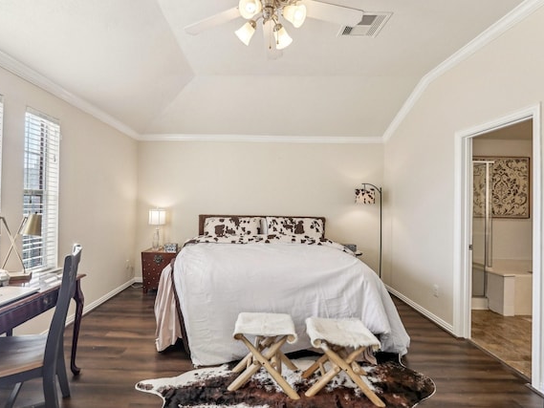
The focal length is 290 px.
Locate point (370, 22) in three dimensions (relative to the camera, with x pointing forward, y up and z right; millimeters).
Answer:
(2518, 1571, 846)

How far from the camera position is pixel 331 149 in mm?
4848

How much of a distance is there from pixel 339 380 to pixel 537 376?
1405mm

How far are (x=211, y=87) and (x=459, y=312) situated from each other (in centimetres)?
386

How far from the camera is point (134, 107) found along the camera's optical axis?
372cm

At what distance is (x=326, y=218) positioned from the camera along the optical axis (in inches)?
189

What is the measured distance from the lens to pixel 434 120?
11.2 ft

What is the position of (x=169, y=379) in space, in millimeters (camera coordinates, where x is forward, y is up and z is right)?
(2087, -1296, -757)

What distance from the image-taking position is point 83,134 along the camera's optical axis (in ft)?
10.6

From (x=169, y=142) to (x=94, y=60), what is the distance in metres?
2.15

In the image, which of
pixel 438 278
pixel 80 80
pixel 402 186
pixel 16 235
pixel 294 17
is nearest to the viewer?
pixel 294 17

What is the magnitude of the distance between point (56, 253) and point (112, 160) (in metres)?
1.50

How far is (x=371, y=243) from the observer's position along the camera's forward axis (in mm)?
4816

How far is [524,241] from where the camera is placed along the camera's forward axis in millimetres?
4253

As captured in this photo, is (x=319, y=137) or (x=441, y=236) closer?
(x=441, y=236)

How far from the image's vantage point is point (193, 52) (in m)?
3.02

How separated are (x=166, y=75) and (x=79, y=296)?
2.54 meters

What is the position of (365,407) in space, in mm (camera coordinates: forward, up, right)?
(1864, -1304, 596)

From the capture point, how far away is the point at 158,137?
4701 mm

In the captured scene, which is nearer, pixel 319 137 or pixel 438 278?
pixel 438 278

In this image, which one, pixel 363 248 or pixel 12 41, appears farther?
pixel 363 248

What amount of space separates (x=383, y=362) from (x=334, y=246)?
1.46 m

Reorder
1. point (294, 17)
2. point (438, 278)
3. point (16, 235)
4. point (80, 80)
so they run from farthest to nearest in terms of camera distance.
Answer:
point (438, 278), point (80, 80), point (16, 235), point (294, 17)
